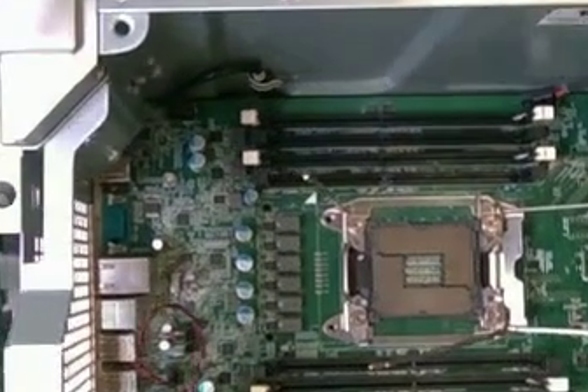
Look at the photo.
Would it be wrong to say the CPU socket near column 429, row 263 is in the right half of the picture?

no

Would the CPU socket be on the left or right hand side of a person facing the camera head-on?

left

